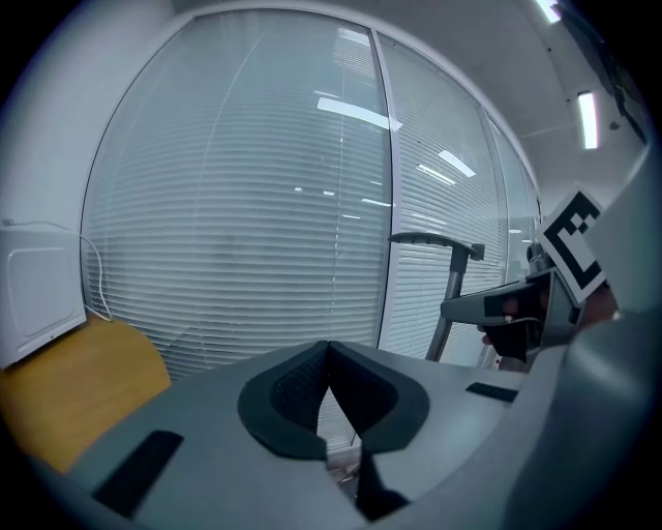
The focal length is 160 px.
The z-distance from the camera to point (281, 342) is 376mm.
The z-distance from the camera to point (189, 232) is 296mm.
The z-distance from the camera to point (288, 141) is 340mm.
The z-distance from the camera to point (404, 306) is 472mm.
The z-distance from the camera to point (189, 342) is 307mm.
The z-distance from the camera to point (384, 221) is 428mm.
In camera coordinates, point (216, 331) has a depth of 329mm.
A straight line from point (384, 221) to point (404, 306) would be 283mm long.
